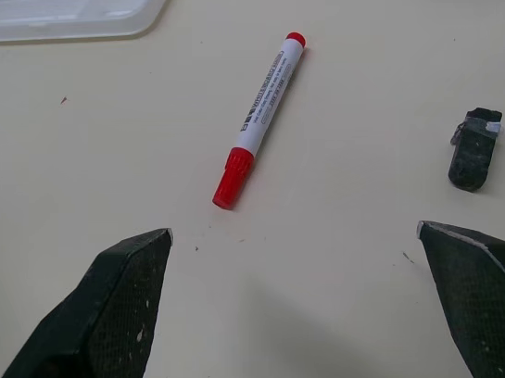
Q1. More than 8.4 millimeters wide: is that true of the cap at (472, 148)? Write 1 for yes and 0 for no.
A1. 1

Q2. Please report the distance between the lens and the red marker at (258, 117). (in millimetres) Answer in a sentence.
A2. Measured from the camera, the red marker at (258, 117) is 202 millimeters away.

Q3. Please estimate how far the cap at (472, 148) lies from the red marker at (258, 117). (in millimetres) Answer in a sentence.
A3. The segment joining the cap at (472, 148) and the red marker at (258, 117) has a length of 107 millimeters.

